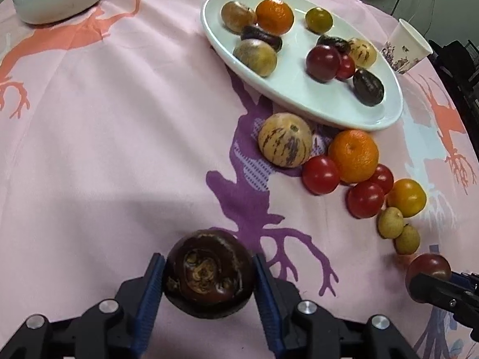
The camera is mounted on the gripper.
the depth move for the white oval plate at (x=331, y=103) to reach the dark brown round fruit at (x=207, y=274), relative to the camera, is closer
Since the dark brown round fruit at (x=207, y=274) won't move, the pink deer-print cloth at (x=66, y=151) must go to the right in the image to meet it.
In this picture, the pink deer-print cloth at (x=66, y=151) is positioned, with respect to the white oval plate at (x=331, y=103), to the left.
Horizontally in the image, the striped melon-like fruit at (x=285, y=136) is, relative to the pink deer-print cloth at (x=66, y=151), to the right.
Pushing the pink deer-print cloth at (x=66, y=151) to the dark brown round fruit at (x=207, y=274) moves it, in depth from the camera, closer
